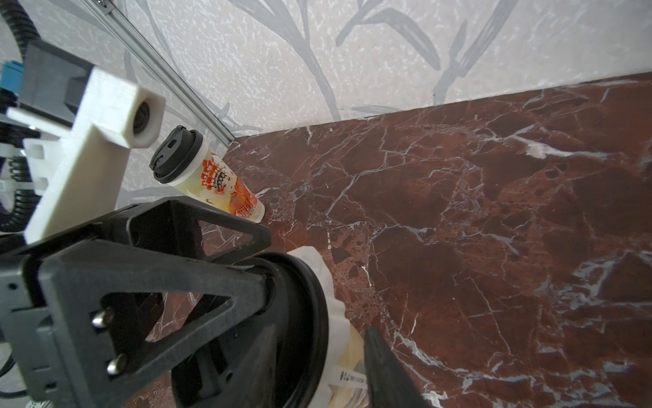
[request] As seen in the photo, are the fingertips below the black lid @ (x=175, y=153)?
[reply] yes
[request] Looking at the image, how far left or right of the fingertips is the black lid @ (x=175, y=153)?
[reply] left: 19.8 centimetres
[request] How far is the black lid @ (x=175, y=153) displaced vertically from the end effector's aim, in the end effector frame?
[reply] up: 0.8 centimetres
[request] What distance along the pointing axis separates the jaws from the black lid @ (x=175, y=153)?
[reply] 24.4 centimetres
